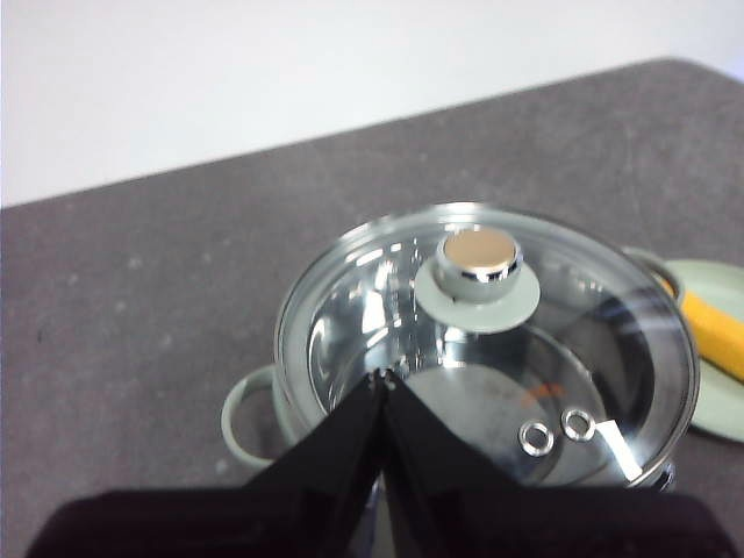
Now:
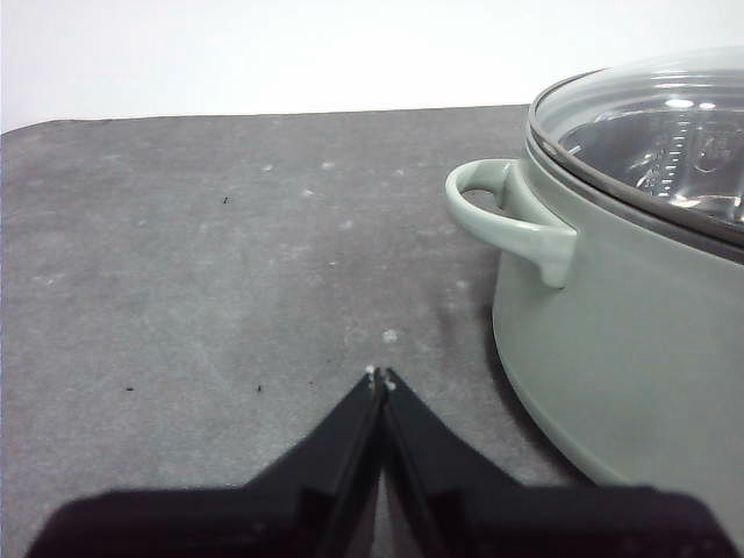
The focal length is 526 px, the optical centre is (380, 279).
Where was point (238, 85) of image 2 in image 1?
[17, 174]
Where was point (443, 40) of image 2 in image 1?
[221, 95]
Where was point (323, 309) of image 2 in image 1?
[159, 454]
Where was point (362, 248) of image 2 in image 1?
[184, 368]
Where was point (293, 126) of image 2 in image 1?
[89, 209]
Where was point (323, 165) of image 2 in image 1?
[131, 263]
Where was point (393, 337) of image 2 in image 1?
[223, 467]
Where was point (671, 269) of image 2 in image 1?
hidden
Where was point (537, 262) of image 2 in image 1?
hidden
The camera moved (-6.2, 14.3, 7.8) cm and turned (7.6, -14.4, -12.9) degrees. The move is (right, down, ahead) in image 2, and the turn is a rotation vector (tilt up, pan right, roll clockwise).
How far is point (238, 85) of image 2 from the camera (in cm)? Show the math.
Same point in image 1: (17, 174)
Lens distortion: small
With the camera's turn undone = (17, 174) rotated by (-7.6, 14.4, 12.9) degrees = (211, 199)
Parallax in y = 199 - 85 = 114 px
Pixels from centre = 199 - 279 = -80 px
Depth = (focal length × move down - pixels from centre × move ahead) / parallax = (526 × 14.3 - (-80) × 7.8) / 114 = (7521.8 - (-624)) / 114 = 8145.8 / 114 = 71.5 cm
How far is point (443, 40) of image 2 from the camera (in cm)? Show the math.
Same point in image 1: (221, 95)
Lens distortion: small
With the camera's turn undone = (221, 95) rotated by (-7.6, 14.4, 12.9) degrees = (394, 161)
Parallax in y = 161 - 40 = 121 px
Pixels from centre = 161 - 279 = -118 px
Depth = (focal length × move down - pixels from centre × move ahead) / parallax = (526 × 14.3 - (-118) × 7.8) / 121 = (7521.8 - (-920.4)) / 121 = 8442.2 / 121 = 69.8 cm
